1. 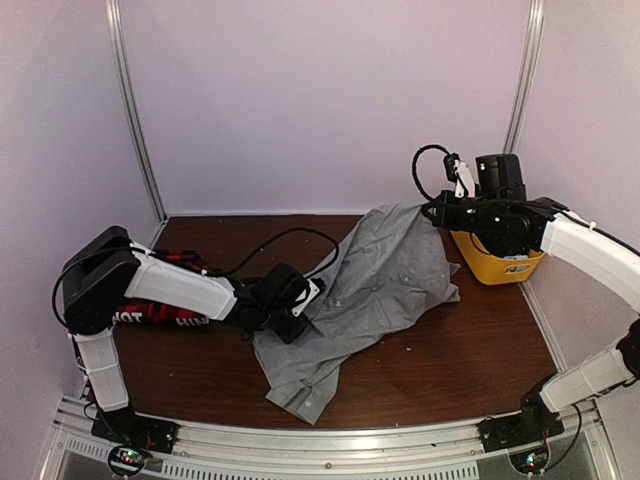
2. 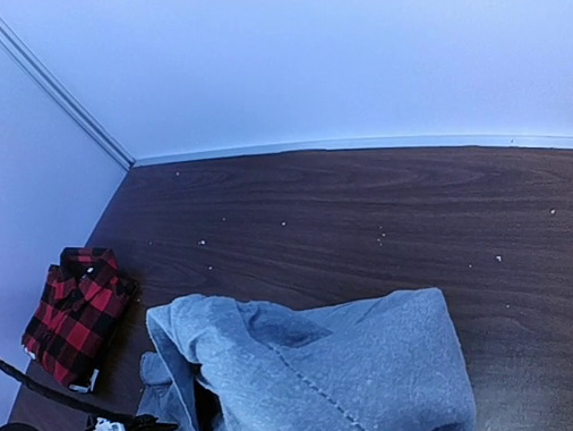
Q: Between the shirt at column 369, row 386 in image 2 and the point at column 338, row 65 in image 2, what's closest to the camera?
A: shirt at column 369, row 386 in image 2
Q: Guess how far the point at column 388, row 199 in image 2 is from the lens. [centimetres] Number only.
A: 46.3
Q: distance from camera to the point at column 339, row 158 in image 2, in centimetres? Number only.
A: 54.7
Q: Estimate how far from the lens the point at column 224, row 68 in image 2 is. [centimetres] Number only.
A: 54.2
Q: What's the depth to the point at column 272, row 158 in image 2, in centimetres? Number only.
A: 61.9
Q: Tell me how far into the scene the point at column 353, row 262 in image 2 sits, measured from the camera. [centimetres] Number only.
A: 43.4
